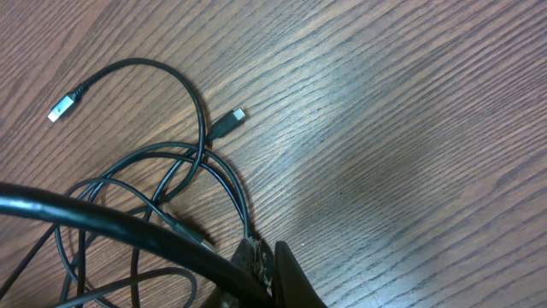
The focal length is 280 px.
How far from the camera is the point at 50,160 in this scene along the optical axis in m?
0.26

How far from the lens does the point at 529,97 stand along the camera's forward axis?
177 mm

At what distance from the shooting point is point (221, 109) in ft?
0.72

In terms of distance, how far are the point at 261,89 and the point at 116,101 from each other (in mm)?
130

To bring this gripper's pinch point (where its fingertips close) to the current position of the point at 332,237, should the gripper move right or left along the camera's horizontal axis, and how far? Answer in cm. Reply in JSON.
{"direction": "right", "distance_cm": 4.7}

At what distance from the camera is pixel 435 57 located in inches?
7.32

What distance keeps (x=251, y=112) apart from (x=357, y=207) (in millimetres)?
107

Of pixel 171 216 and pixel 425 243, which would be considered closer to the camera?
pixel 425 243

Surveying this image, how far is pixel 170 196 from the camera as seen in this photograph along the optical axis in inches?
9.10

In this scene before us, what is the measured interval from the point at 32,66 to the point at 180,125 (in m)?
0.16

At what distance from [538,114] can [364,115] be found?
107 mm

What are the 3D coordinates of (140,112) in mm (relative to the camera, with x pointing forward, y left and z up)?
(235, 111, 34)

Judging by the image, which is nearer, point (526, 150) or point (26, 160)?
point (526, 150)

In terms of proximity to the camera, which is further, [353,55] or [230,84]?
[230,84]

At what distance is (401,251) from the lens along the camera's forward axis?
7.86 inches

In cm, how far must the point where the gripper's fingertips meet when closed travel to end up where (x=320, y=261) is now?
13.3

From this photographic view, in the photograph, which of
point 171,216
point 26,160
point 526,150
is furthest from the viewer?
point 26,160

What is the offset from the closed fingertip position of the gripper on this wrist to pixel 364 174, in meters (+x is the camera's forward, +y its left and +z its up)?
(0.106, -0.068, 0.019)

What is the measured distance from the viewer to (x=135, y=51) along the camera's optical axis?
0.761 ft

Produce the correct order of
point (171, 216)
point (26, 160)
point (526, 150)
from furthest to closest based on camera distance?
point (26, 160) > point (171, 216) > point (526, 150)

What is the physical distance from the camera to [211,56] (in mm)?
218

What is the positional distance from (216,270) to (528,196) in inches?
8.63

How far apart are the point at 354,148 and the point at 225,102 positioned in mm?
105

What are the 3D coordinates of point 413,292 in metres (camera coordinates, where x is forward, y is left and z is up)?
(0.200, -0.104, -0.101)

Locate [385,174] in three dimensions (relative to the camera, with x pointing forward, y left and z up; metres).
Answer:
(0.198, -0.082, -0.015)

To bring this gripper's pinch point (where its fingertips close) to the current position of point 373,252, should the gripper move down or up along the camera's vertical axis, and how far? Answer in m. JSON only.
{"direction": "down", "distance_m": 0.039}

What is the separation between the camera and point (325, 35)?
0.20 m
